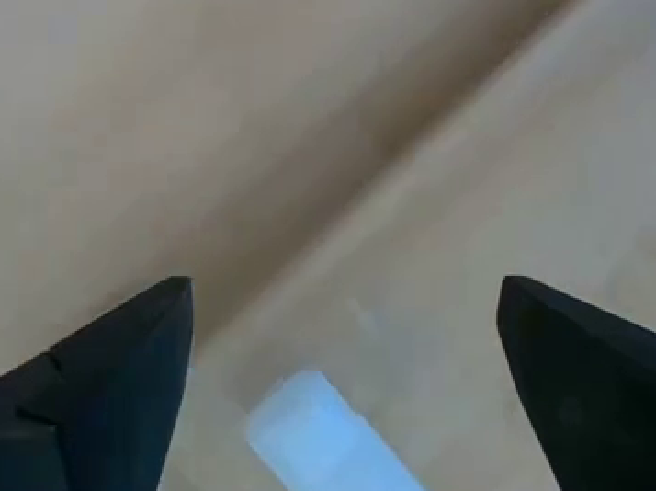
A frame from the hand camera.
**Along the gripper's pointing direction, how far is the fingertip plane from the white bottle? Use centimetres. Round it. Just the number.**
5

